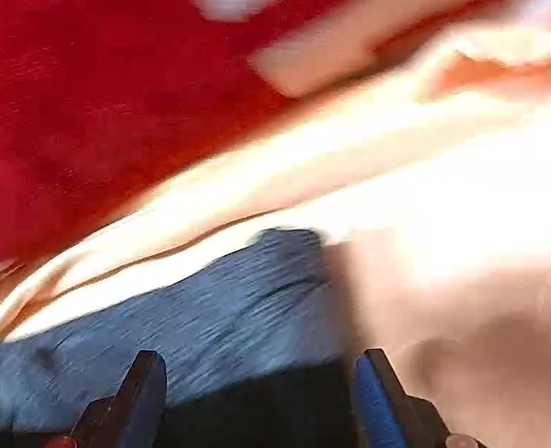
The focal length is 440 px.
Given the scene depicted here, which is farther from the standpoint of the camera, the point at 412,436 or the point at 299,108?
the point at 299,108

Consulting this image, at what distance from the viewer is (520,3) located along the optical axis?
0.532 ft

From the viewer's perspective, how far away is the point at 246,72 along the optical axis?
187mm

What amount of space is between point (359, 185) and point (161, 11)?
0.380 ft

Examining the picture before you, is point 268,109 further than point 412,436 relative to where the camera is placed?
Yes

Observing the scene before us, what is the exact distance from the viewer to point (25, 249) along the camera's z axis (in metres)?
0.258

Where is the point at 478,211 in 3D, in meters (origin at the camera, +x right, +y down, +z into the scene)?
(0.085, -0.006, 0.172)

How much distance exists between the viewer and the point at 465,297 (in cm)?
16.4

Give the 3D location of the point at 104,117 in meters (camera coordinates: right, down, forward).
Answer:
(-0.079, -0.050, 0.193)

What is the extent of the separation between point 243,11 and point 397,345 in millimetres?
147

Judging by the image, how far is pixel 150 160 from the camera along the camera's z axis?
8.83 inches

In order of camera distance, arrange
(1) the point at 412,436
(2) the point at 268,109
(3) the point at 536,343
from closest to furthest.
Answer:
1. (1) the point at 412,436
2. (3) the point at 536,343
3. (2) the point at 268,109

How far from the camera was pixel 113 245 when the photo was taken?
0.256 meters

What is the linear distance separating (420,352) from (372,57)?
0.131 metres

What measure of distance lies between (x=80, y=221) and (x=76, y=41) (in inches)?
4.79

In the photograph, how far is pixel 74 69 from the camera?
16.9 centimetres

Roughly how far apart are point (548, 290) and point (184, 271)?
0.182 metres

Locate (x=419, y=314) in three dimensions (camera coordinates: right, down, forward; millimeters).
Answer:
(59, 36, 172)

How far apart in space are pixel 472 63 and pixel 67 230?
239 millimetres

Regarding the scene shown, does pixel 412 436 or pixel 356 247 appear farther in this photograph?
pixel 356 247

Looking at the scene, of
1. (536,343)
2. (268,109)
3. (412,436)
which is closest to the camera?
(412,436)

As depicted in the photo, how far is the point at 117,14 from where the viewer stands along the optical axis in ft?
0.500

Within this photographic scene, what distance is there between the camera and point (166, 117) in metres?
0.202
